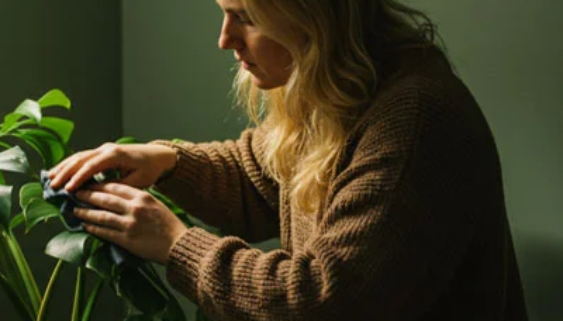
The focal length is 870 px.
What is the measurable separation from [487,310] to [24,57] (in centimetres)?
133

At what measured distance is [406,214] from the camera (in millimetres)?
1062

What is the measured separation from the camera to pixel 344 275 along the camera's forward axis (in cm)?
105

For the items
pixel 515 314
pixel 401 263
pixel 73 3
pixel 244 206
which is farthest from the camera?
pixel 73 3

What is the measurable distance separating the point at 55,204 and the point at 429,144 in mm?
573

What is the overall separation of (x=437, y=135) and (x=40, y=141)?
2.49 ft

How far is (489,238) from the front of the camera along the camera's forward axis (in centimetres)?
116

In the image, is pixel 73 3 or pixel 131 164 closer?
pixel 131 164

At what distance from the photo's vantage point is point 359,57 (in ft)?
3.91

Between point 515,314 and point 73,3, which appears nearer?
point 515,314

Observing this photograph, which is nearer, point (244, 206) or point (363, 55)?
point (363, 55)

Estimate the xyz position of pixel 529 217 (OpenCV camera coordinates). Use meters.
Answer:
(0.45, 0.10, 1.63)

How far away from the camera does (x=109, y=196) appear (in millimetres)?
1235

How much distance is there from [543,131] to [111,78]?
1154 millimetres

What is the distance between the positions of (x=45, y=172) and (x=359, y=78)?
53cm

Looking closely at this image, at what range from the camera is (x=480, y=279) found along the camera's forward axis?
1163 millimetres

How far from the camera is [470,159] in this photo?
112cm

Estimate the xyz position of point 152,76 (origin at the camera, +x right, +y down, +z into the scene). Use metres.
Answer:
(-0.33, -0.22, 2.24)

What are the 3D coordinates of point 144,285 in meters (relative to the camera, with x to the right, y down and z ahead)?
(-0.21, 0.19, 1.33)

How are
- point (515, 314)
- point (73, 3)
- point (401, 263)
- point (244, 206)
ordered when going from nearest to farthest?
point (401, 263) < point (515, 314) < point (244, 206) < point (73, 3)

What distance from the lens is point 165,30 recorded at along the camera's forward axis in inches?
86.8

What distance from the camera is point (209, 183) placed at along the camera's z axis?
1.50 meters

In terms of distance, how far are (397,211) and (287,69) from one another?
1.01 feet
